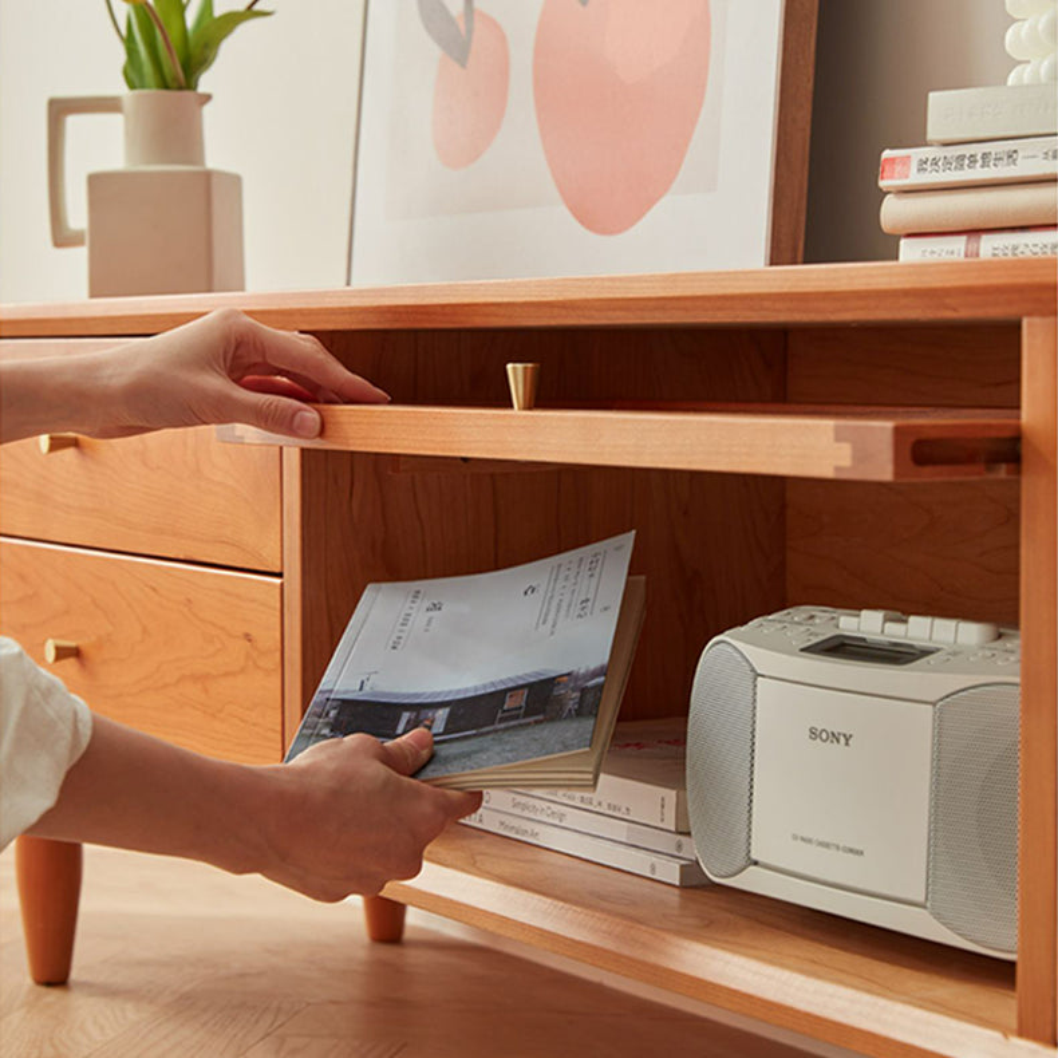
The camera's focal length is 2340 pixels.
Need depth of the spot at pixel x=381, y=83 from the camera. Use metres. 1.92
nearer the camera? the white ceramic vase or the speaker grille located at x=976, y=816 speaker grille
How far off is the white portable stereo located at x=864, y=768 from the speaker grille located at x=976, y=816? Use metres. 0.07
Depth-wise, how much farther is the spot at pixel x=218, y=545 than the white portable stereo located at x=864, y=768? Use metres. 0.29
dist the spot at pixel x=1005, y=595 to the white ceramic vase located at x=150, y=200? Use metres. 0.77
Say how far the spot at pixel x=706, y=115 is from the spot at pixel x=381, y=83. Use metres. 0.39
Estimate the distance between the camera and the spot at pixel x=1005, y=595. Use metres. 1.59
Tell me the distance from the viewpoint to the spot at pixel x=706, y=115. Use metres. 1.63
